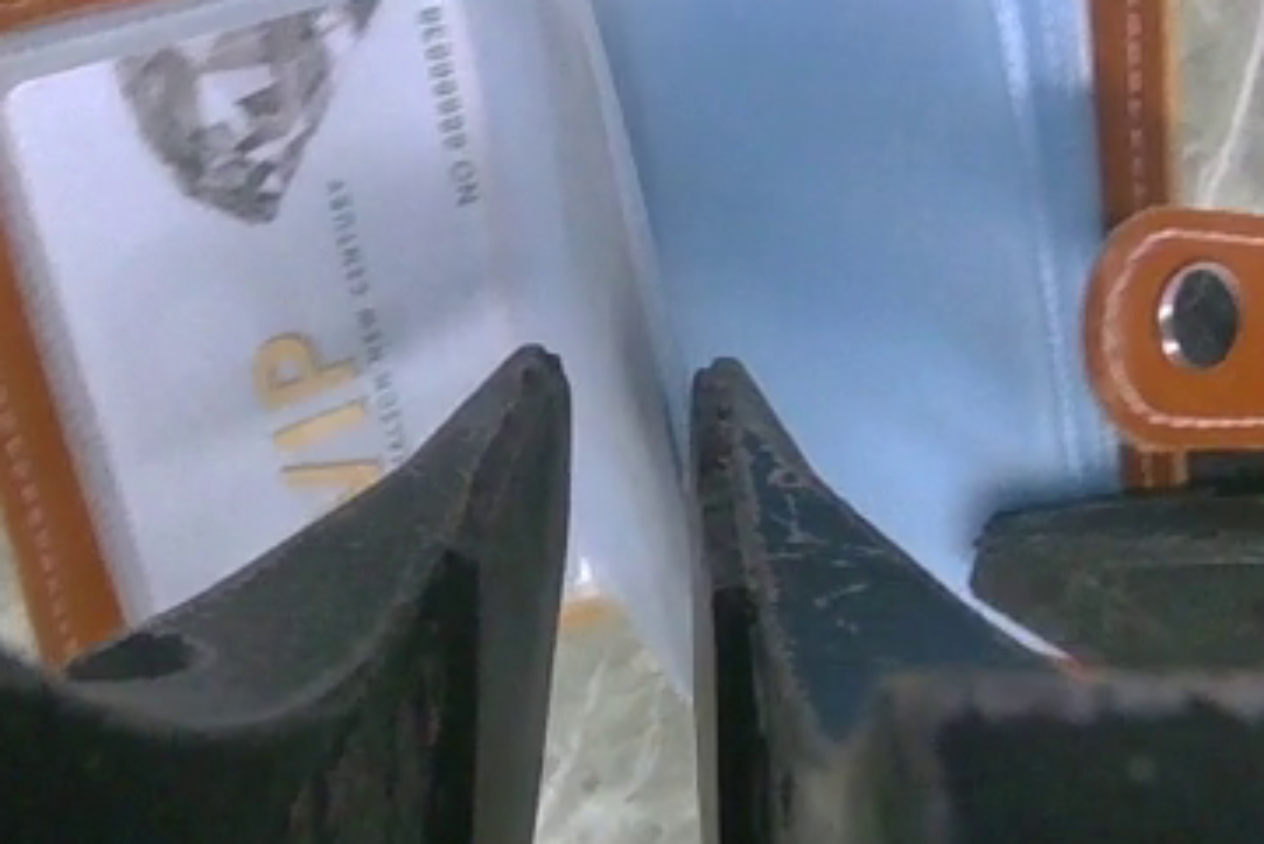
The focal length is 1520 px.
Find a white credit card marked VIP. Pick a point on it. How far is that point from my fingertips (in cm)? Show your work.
Where the fingertips would meet: at (627, 380), depth: about 14.9 cm
White credit card marked VIP: at (243, 159), depth: about 17.9 cm
Ahead = object depth - fingertip depth = 17.9 - 14.9 = 3.0 cm
Right of the fingertips: about -4.7 cm
Down from the fingertips: about -2.2 cm
Total distance = sqrt(ahead^2 + right^2 + down^2) = sqrt(3.0^2 + (-4.7)^2 + (-2.2)^2) = 6.0 cm
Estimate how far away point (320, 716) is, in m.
0.062
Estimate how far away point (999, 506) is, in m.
0.170
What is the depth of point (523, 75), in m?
0.183
